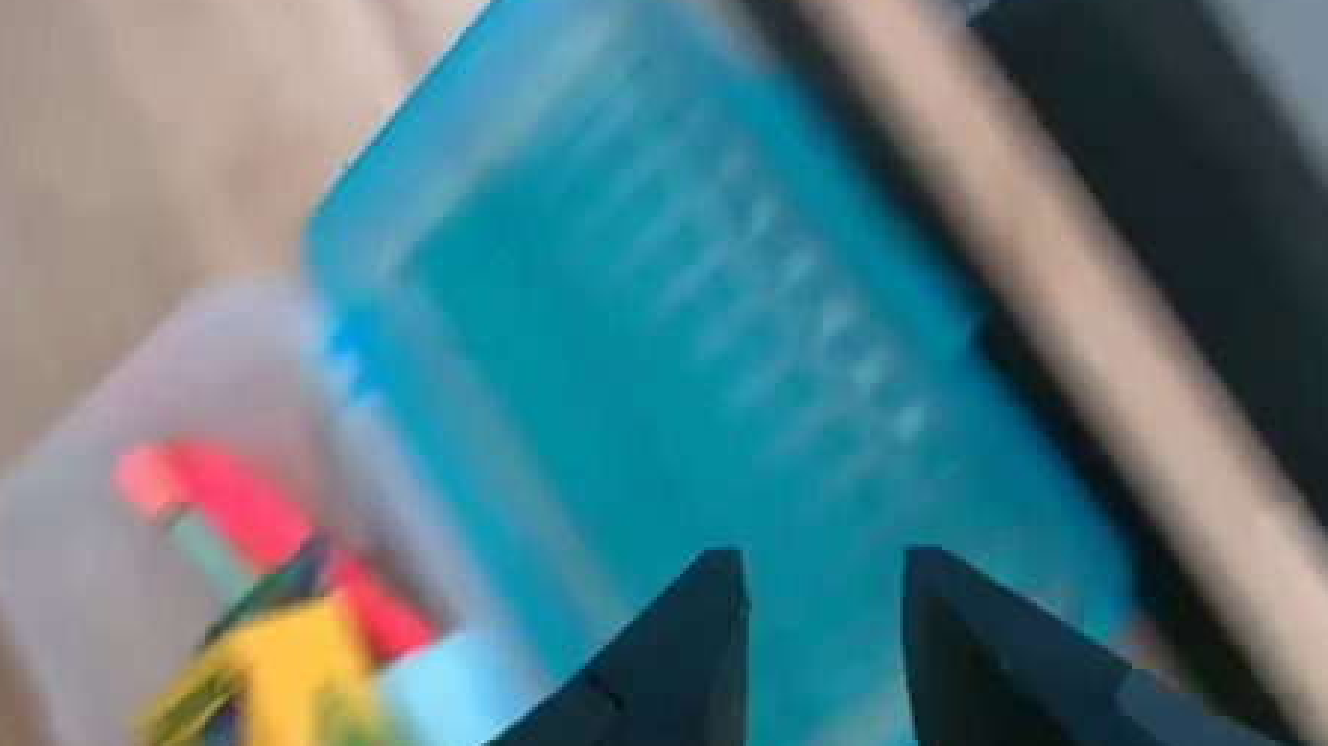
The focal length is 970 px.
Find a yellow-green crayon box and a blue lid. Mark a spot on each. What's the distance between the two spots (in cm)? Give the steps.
Yellow-green crayon box: at (268, 717), depth ≈ 23.3 cm
Blue lid: at (658, 325), depth ≈ 27.7 cm
Difference in the image plane ≈ 13.5 cm
Depth difference = 27.7 - 23.3 = 4.4 cm
Distance = √(difference in the image plane² + depth difference²) = √(13.5² + 4.4²) = 14.2 cm
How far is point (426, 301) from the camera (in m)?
0.298
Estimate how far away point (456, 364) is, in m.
0.294
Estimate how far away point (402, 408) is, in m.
0.298
